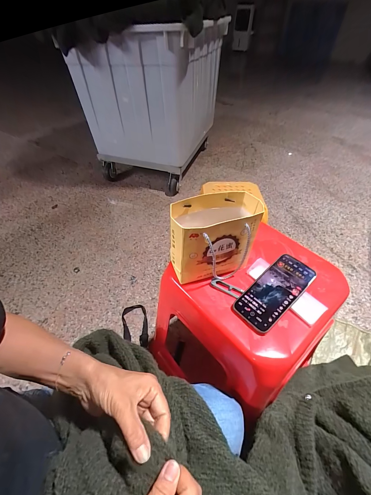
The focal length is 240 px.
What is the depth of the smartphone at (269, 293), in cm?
44.9
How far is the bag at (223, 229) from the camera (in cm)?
47.1
